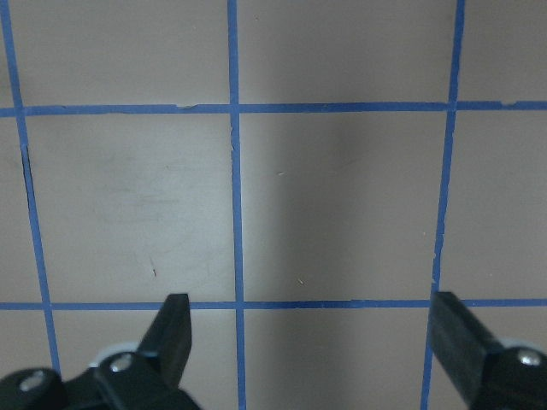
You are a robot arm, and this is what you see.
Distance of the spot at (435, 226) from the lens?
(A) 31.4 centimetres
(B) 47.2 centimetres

B

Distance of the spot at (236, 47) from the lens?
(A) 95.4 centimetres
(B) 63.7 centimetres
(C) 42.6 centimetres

C

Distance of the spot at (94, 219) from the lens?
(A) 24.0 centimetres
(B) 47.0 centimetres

B

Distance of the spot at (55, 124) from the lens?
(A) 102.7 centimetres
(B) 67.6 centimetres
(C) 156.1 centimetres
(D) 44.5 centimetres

D

